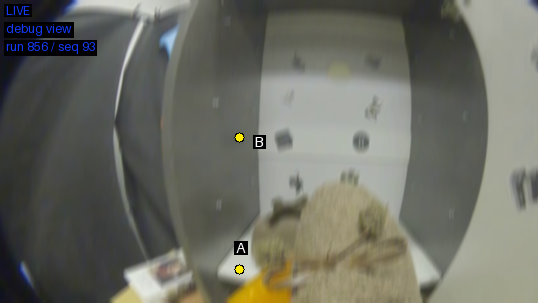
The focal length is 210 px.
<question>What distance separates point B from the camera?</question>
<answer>~15.0 inches.</answer>
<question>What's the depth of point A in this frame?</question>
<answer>~10.5 inches.</answer>
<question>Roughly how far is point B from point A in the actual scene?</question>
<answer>~10.1 inches.</answer>
